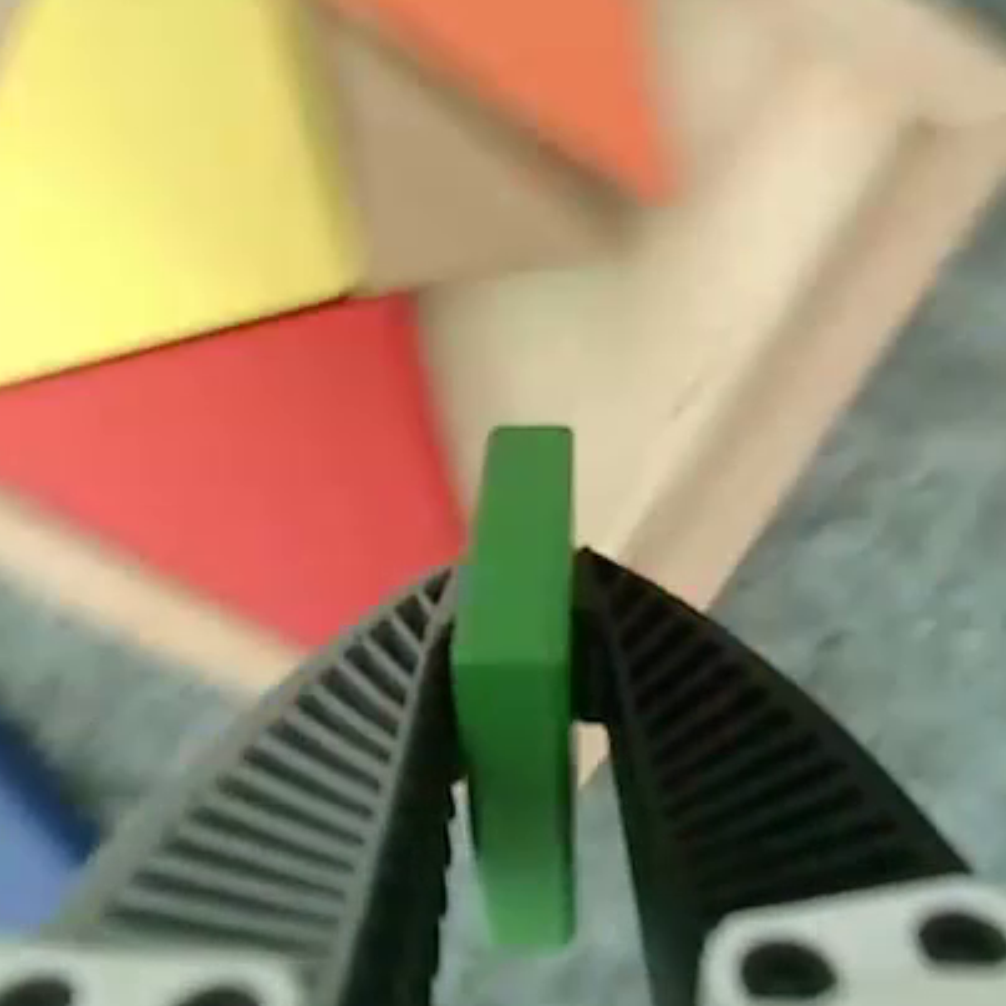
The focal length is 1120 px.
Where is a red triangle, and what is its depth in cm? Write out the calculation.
Location: (197, 446)
Edge pixels: (148, 353), (212, 604)
Span in the image = √((212 - 148)² + (604 - 353)²) = 259 px
True span ≈ 3.5 cm
Distance = focal length × true span / span in the image = 1120 × 3.5 / 259 = 15.1 cm
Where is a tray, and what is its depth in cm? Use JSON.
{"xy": [947, 80], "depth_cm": 13.5}
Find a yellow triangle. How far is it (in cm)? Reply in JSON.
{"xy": [123, 170], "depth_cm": 13.7}
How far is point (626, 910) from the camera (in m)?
0.18
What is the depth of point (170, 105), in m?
0.14
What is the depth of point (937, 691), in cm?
16.9
